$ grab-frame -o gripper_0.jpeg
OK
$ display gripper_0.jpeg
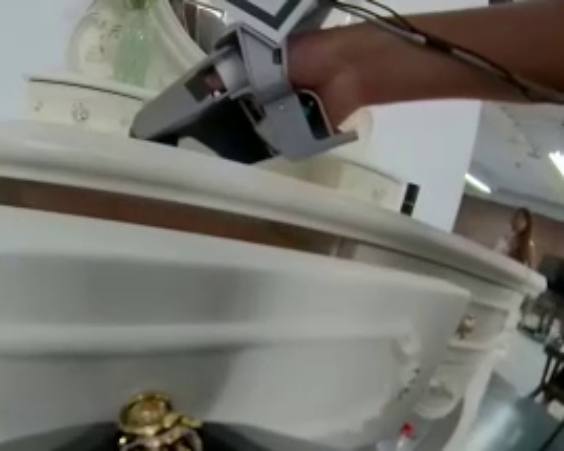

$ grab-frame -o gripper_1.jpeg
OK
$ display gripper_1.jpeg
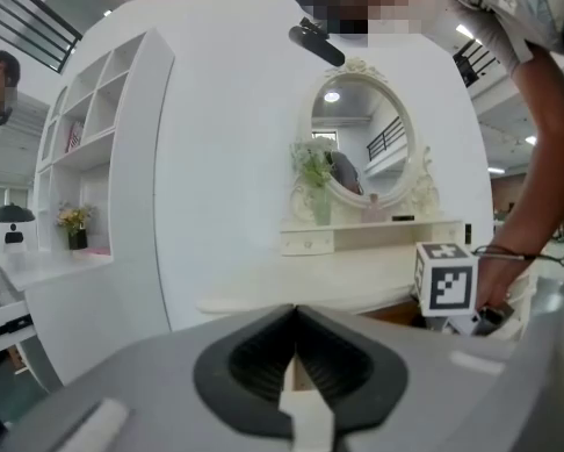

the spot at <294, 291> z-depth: 11.8 inches
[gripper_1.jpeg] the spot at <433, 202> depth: 24.7 inches
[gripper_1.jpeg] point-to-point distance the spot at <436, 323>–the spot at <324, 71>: 37.3 inches
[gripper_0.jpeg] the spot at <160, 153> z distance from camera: 7.0 inches
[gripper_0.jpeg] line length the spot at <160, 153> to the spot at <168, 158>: 0.2 inches
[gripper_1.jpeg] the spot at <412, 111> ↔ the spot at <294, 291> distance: 37.1 inches
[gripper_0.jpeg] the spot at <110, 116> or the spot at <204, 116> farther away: the spot at <110, 116>
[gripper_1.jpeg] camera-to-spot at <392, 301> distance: 10.0 inches
